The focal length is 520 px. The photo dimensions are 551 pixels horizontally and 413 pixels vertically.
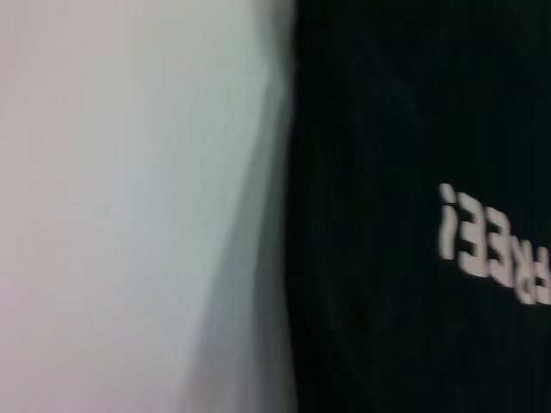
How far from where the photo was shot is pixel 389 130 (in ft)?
0.873

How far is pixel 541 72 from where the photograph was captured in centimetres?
51.3

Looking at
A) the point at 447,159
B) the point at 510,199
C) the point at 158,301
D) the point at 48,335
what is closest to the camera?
the point at 48,335

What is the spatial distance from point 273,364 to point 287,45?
5.89 inches

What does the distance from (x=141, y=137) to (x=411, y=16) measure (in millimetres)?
232

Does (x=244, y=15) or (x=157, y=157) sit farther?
(x=244, y=15)

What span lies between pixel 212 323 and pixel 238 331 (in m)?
0.013

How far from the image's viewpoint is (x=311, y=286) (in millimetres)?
217

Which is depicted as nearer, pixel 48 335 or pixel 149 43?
pixel 48 335

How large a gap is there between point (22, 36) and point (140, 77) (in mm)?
41

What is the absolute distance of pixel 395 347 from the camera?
0.256m

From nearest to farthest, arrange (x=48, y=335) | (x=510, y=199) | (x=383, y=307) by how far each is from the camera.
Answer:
(x=48, y=335), (x=383, y=307), (x=510, y=199)

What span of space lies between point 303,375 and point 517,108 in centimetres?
34.7

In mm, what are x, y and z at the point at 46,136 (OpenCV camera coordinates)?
(-68, -22, 161)

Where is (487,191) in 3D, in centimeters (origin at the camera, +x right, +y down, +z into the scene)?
(15.6, -1.3, 37.7)

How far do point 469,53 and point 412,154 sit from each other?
0.528 feet

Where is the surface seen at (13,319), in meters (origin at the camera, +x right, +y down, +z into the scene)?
(-0.070, 0.030, 0.144)

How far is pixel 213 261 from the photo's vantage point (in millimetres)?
196

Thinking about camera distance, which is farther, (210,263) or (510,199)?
(510,199)

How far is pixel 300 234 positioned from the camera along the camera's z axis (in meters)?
0.223

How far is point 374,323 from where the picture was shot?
0.808 feet

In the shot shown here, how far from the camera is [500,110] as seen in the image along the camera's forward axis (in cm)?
42.4

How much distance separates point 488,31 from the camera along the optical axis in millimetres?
438
